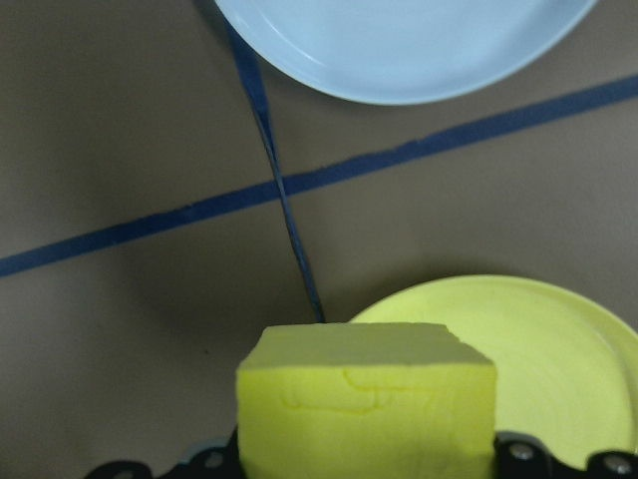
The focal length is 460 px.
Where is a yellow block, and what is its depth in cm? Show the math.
Location: (366, 398)
Endpoints: (237, 401), (494, 401)
Size in the image = 494 - 237 = 257 px
Physical size ≈ 6.2 cm
Depth = focal length · physical size / size in the image = 460 · 6.2 / 257 = 11.1 cm
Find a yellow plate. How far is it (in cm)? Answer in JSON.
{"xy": [543, 354], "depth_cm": 23.6}
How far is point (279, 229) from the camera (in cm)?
24.0
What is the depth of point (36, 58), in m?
0.238
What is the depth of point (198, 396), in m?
0.266
